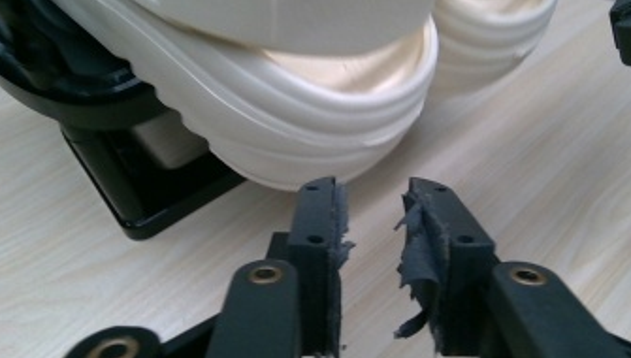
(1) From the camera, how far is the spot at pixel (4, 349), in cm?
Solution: 21.0 cm
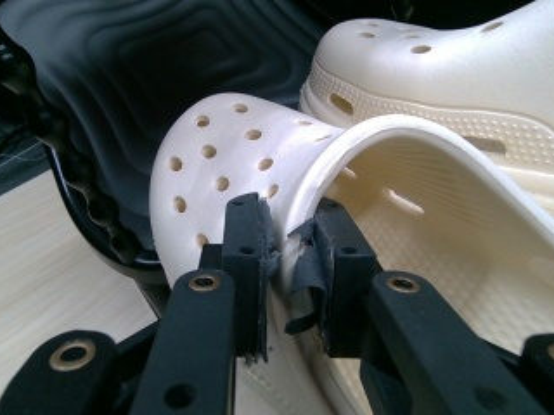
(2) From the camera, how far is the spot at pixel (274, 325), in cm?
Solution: 8.5 cm
